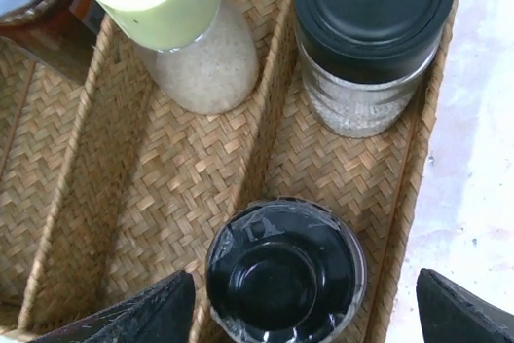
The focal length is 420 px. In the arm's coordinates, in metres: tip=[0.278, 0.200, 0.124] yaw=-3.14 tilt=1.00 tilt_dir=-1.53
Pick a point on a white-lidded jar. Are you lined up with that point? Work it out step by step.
White-lidded jar: at (183, 22)
Spot straight below the gripper: (305, 278)
Error right in the picture ≈ -0.054 m
Error up in the picture ≈ 0.106 m
Picture right, in the arm's axes = (cos(yaw), sin(yaw)) = (cos(-3.14), sin(-3.14)) = (-1.000, -0.002)
Picture up, in the arm's axes = (-sin(yaw), cos(yaw)) = (0.002, -1.000)
Move = error right · picture right + error up · picture up = -0.054 · (-1.000, -0.002) + 0.106 · (0.002, -1.000) = (0.054, -0.106) m
New position = tip + move = (0.278, 0.200) + (0.054, -0.106) = (0.332, 0.094) m
Distance to move = √(0.054² + (-0.106)²) = 0.119 m
Lined up (within 0.02 m)? 0.119 ≥ 0.02, so no
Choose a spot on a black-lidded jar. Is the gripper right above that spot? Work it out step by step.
Black-lidded jar: at (369, 24)
Spot straight below the gripper: (305, 278)
Error right in the picture ≈ 0.023 m
Error up in the picture ≈ 0.092 m
Picture right, in the arm's axes = (cos(yaw), sin(yaw)) = (cos(-3.14), sin(-3.14)) = (-1.000, -0.002)
Picture up, in the arm's axes = (-sin(yaw), cos(yaw)) = (0.002, -1.000)
Move = error right · picture right + error up · picture up = 0.023 · (-1.000, -0.002) + 0.092 · (0.002, -1.000) = (-0.023, -0.092) m
New position = tip + move = (0.278, 0.200) + (-0.023, -0.092) = (0.255, 0.108) m
Distance to move = √((-0.023)² + (-0.092)²) = 0.095 m
Lined up (within 0.02 m)? 0.095 ≥ 0.02, so no
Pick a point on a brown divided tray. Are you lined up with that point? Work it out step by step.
Brown divided tray: at (108, 216)
Spot straight below the gripper: (305, 278)
Error right in the picture ≈ -0.126 m
Error up in the picture ≈ 0.035 m
Picture right, in the arm's axes = (cos(yaw), sin(yaw)) = (cos(-3.14), sin(-3.14)) = (-1.000, -0.002)
Picture up, in the arm's axes = (-sin(yaw), cos(yaw)) = (0.002, -1.000)
Move = error right · picture right + error up · picture up = -0.126 · (-1.000, -0.002) + 0.035 · (0.002, -1.000) = (0.126, -0.035) m
New position = tip + move = (0.278, 0.200) + (0.126, -0.035) = (0.404, 0.165) m
Distance to move = √(0.126² + (-0.035)²) = 0.131 m
Lined up (within 0.02 m)? 0.131 ≥ 0.02, so no
